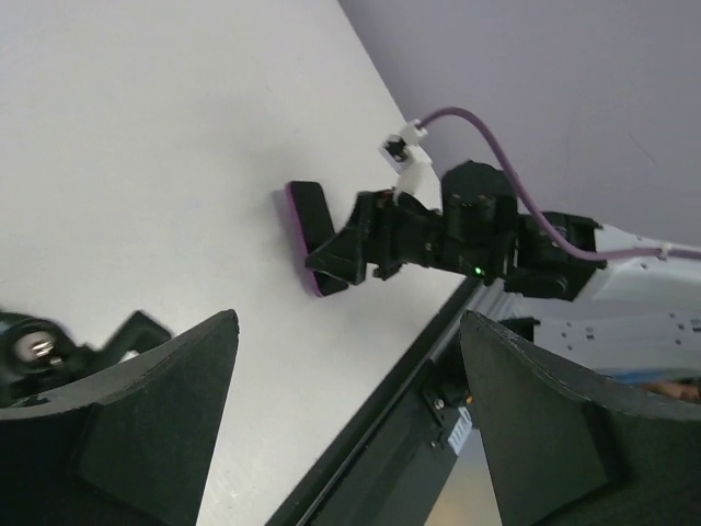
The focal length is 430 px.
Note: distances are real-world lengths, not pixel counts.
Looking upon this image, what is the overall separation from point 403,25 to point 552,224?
1.816 feet

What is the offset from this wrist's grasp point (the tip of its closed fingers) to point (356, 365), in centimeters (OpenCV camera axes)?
(0.6, 10.4, 39.5)

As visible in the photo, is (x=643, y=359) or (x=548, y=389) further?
(x=643, y=359)

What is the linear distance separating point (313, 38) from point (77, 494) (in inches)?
29.39

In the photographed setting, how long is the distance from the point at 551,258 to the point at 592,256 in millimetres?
35

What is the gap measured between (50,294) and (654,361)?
597mm

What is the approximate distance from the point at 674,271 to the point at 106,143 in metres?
0.550

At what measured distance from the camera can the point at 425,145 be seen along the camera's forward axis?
0.856 meters

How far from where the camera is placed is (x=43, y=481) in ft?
0.195

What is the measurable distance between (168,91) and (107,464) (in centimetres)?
49.4

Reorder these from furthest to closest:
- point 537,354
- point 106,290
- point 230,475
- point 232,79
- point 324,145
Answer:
1. point 324,145
2. point 232,79
3. point 230,475
4. point 106,290
5. point 537,354

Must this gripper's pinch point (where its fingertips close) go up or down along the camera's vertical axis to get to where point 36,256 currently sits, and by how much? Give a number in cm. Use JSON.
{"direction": "up", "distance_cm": 2.8}

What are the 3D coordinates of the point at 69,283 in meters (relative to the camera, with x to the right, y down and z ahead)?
(-0.238, 0.011, 0.357)

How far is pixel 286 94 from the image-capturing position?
606mm

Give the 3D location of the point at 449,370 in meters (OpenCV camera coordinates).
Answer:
(0.145, 0.152, 0.646)

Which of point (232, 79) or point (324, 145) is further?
point (324, 145)

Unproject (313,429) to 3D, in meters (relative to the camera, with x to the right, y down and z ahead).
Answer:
(-0.044, 0.176, 0.476)

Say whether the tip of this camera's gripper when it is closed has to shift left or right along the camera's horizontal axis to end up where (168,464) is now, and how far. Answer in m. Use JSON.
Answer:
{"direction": "left", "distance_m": 0.040}

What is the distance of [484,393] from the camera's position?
0.123 m

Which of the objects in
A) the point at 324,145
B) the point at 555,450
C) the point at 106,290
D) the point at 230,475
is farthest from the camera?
the point at 324,145

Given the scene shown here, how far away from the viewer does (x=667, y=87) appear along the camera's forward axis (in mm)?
606

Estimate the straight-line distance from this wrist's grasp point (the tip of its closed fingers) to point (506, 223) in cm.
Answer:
28.5

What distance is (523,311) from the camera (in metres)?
0.885

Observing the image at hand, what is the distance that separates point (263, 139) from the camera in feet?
1.810

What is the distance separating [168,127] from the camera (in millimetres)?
463

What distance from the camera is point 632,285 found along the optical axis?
1.313 ft

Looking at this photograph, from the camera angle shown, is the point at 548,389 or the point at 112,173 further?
the point at 112,173
